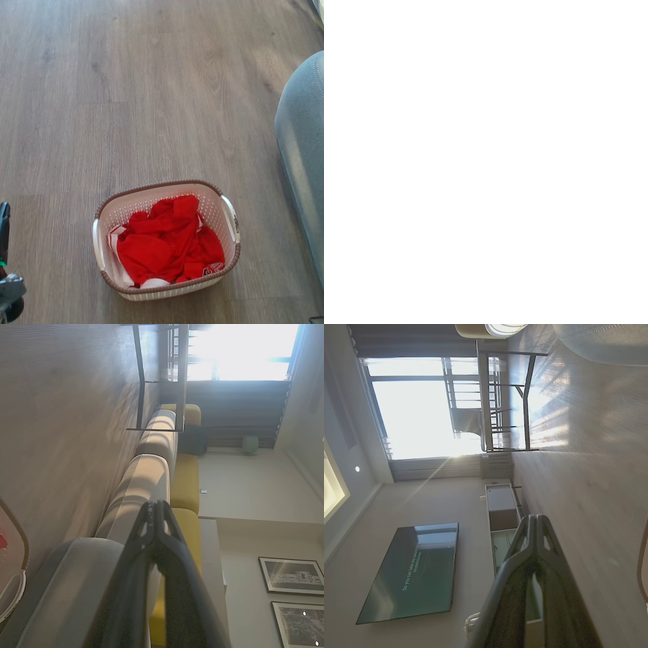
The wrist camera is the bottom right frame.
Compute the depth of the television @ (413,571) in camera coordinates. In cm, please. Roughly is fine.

Its depth is about 267 centimeters.

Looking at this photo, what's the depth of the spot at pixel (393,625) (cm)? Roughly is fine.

It's roughly 223 centimeters from the lens.

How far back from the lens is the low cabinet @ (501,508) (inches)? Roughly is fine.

The depth is 102 inches.

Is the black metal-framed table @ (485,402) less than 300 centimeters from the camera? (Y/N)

Y

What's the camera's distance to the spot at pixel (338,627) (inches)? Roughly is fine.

The depth is 91 inches.

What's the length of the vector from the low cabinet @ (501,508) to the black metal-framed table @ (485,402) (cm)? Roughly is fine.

Around 127 centimeters, point to point.

